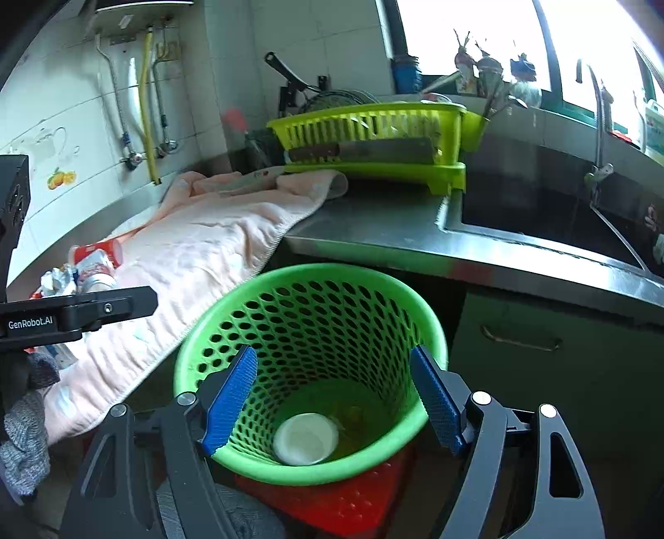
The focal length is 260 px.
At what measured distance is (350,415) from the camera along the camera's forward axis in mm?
374

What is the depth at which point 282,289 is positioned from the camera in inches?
13.61

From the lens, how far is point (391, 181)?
0.534 meters

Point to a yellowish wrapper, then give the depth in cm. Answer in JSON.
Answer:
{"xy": [353, 415], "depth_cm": 37.5}

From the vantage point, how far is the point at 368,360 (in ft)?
1.246

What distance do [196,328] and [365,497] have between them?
13.37 inches

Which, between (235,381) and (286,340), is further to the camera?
(286,340)

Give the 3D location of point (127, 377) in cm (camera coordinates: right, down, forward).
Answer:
(-23.3, 10.8, 20.7)

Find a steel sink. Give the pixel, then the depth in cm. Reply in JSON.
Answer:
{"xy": [540, 216], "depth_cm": 53.3}

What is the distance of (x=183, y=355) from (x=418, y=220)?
35.3 cm

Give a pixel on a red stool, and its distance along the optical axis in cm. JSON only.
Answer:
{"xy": [357, 498], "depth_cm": 27.8}

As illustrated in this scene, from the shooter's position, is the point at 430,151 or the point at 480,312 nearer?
the point at 480,312

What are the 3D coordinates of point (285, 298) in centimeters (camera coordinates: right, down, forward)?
(-6.3, 2.2, 35.0)

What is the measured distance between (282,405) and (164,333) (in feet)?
0.754

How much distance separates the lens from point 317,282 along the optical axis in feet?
1.132

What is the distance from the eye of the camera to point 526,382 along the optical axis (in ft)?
0.934

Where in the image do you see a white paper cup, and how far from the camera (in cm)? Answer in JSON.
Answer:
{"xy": [306, 438], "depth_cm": 30.2}

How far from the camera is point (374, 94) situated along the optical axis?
23.97 inches

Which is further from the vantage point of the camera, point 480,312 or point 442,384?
point 480,312

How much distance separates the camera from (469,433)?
0.061 metres

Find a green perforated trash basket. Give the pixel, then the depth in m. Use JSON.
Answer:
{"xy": [432, 328], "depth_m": 0.224}

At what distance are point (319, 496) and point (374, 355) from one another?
24.5 cm
